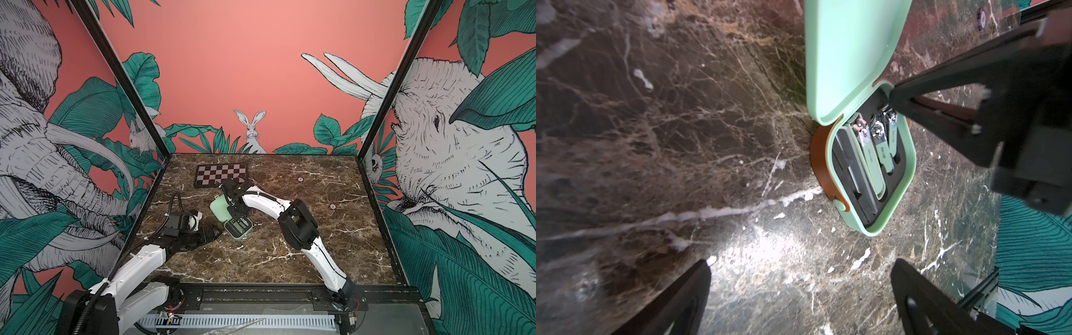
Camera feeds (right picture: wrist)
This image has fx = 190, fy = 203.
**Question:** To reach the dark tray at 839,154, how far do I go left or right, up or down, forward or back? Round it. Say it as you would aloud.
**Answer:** three centimetres to the right / three centimetres up / seven centimetres forward

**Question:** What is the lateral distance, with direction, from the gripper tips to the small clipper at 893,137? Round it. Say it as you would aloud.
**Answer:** nine centimetres to the right

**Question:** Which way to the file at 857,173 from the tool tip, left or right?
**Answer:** right

